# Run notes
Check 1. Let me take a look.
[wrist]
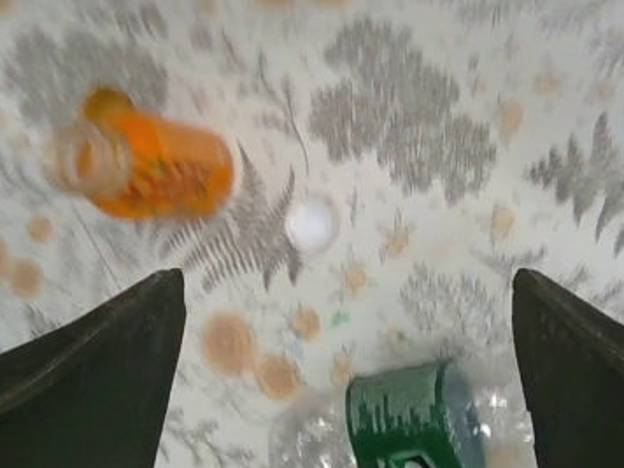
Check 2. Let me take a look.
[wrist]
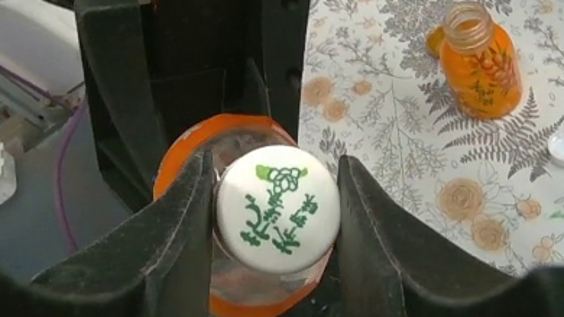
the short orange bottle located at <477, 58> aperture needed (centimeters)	6.3
